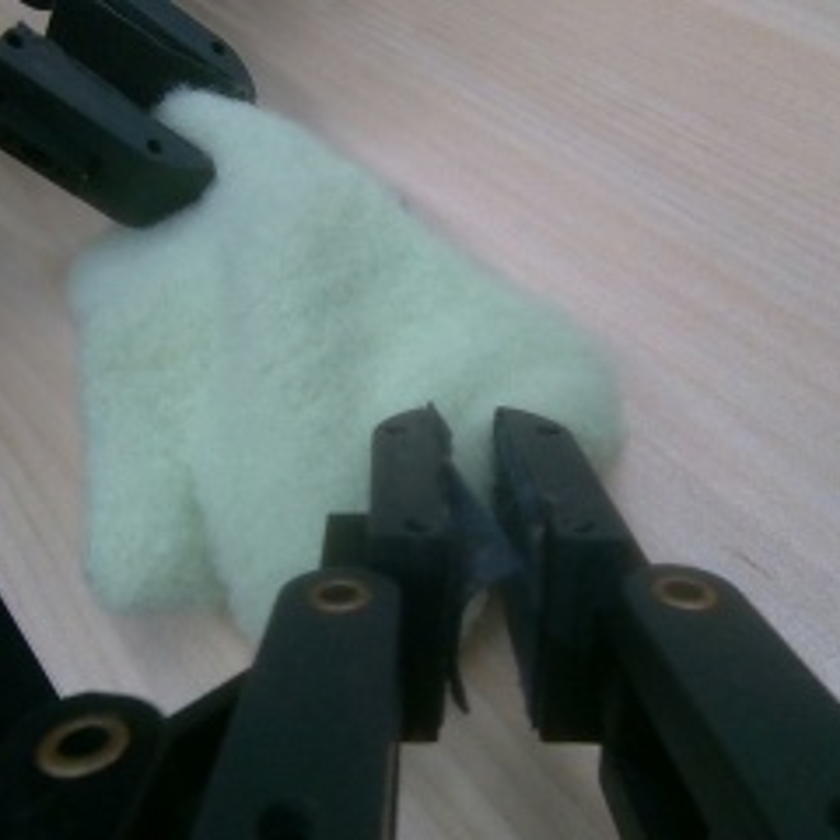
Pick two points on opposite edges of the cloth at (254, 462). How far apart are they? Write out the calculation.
Real size ≈ 7.4 cm
Endpoints: (150, 605), (425, 230)
Size in pixels = √((425 - 150)² + (605 - 230)²) = 465 px
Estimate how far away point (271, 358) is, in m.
0.104
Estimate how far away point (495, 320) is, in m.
0.110
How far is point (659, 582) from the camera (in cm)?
6.9
